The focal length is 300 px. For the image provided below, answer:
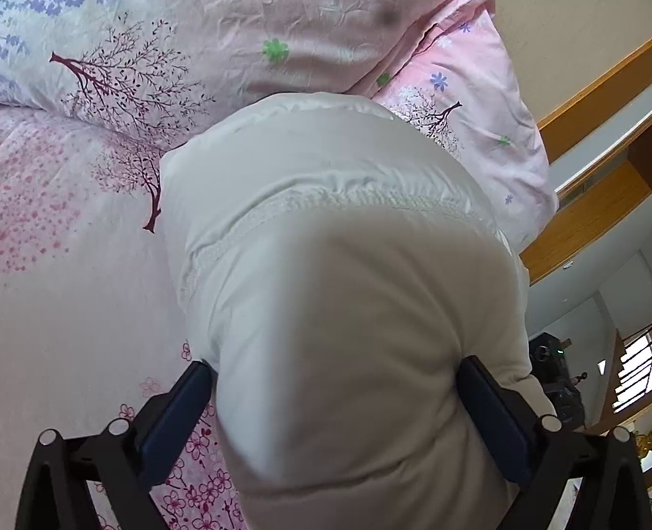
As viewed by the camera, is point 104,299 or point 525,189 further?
point 525,189

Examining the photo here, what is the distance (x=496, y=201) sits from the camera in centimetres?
41.1

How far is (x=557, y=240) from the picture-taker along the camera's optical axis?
4.614 ft

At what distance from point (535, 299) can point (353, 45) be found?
7.850 ft

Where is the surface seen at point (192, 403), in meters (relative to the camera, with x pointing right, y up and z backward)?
(-0.045, -0.046, -0.085)

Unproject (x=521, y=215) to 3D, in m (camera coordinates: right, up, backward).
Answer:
(0.344, 0.094, -0.444)

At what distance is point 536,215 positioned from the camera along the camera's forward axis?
465 mm

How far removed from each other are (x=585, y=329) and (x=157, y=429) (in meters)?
4.456

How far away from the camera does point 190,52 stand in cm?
16.1

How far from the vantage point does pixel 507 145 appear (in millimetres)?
351

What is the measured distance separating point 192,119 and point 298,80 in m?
0.099

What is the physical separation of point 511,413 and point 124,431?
0.111 meters

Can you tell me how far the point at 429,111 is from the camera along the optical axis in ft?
1.052

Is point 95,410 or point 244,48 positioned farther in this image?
point 244,48

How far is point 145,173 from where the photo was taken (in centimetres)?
19.5

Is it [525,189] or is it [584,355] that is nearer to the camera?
[525,189]

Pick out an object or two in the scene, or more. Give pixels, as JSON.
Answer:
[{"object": "pink blossom-print bedspread", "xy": [46, 305]}, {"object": "padded off-white jacket", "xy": [350, 334]}]

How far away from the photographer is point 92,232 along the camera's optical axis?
141 millimetres
